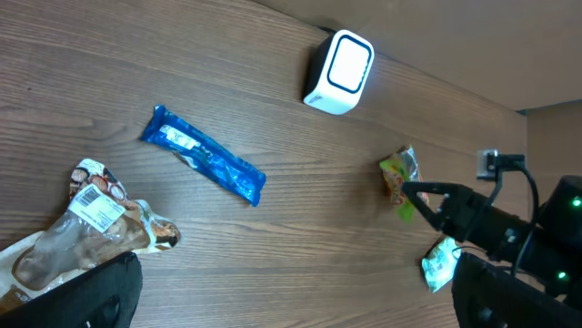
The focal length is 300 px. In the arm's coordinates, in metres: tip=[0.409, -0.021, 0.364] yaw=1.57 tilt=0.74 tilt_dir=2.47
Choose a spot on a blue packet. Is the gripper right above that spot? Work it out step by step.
Blue packet: at (168, 132)
Going straight down, the gripper lands at: (161, 210)
Gap right in the picture ≈ 0.000 m
Gap up in the picture ≈ 0.106 m
Picture right, in the arm's axes = (cos(yaw), sin(yaw)) = (cos(1.57), sin(1.57)) = (0.001, 1.000)
Picture up, in the arm's axes = (-sin(yaw), cos(yaw)) = (-1.000, 0.001)
Move = gap right · picture right + gap up · picture up = 0.000 · (0.001, 1.000) + 0.106 · (-1.000, 0.001) = (-0.106, 0.000) m
New position = tip + move = (0.409, -0.021) + (-0.106, 0.000) = (0.303, -0.021) m
Distance to move = √((-0.106)² + 0.000²) = 0.106 m
Lined up (within 0.02 m)? 0.106 ≥ 0.02, so no
